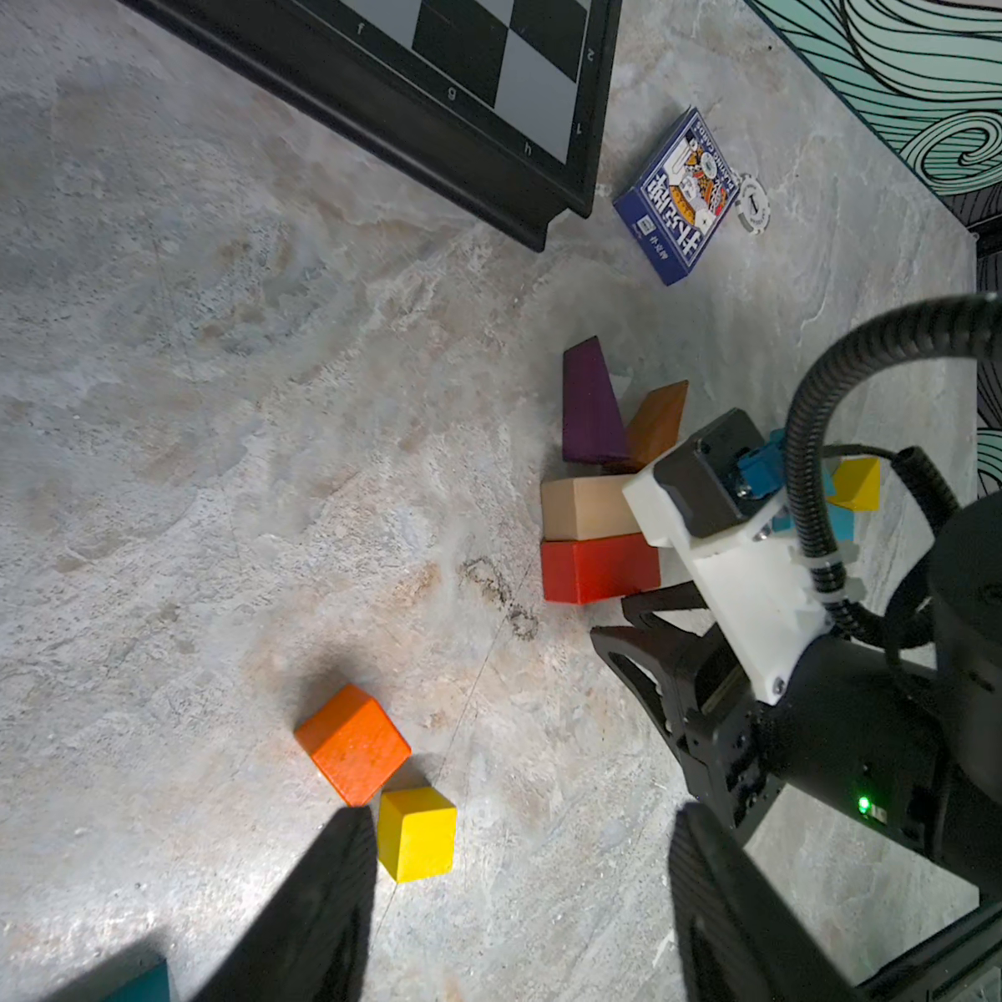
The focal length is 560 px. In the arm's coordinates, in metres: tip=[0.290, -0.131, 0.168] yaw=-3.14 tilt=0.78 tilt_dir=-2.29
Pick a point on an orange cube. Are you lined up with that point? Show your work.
Orange cube: at (348, 736)
Spot straight below the gripper: (302, 674)
Gap right in the picture ≈ 0.011 m
Gap up in the picture ≈ -0.018 m
Picture right, in the arm's axes = (cos(yaw), sin(yaw)) = (cos(-3.14), sin(-3.14)) = (-1.000, -0.002)
Picture up, in the arm's axes = (-sin(yaw), cos(yaw)) = (0.002, -1.000)
Move = gap right * picture right + gap up * picture up = 0.011 * (-1.000, -0.002) + (-0.018) * (0.002, -1.000) = (-0.011, 0.018) m
New position = tip + move = (0.290, -0.131) + (-0.011, 0.018) = (0.279, -0.113) m
Length of the move = sqrt((-0.011)^2 + 0.018^2) = 0.021 m
Lined up (within 0.02 m)? 0.021 >= 0.02, so no
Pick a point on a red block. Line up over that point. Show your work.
Red block: at (588, 569)
Spot straight below the gripper: (302, 674)
Gap right in the picture ≈ 0.133 m
Gap up in the picture ≈ 0.040 m
Picture right, in the arm's axes = (cos(yaw), sin(yaw)) = (cos(-3.14), sin(-3.14)) = (-1.000, -0.002)
Picture up, in the arm's axes = (-sin(yaw), cos(yaw)) = (0.002, -1.000)
Move = gap right * picture right + gap up * picture up = 0.133 * (-1.000, -0.002) + 0.040 * (0.002, -1.000) = (-0.133, -0.040) m
New position = tip + move = (0.290, -0.131) + (-0.133, -0.040) = (0.157, -0.171) m
Length of the move = sqrt((-0.133)^2 + (-0.040)^2) = 0.139 m
Lined up already (within 0.02 m)? 0.139 >= 0.02, so no
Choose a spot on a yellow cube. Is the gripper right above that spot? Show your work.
Yellow cube: at (415, 812)
Spot straight below the gripper: (302, 674)
Gap right in the picture ≈ 0.041 m
Gap up in the picture ≈ -0.053 m
Picture right, in the arm's axes = (cos(yaw), sin(yaw)) = (cos(-3.14), sin(-3.14)) = (-1.000, -0.002)
Picture up, in the arm's axes = (-sin(yaw), cos(yaw)) = (0.002, -1.000)
Move = gap right * picture right + gap up * picture up = 0.041 * (-1.000, -0.002) + (-0.053) * (0.002, -1.000) = (-0.041, 0.053) m
New position = tip + move = (0.290, -0.131) + (-0.041, 0.053) = (0.249, -0.078) m
Length of the move = sqrt((-0.041)^2 + 0.053^2) = 0.067 m
Lined up (within 0.02 m)? 0.067 >= 0.02, so no
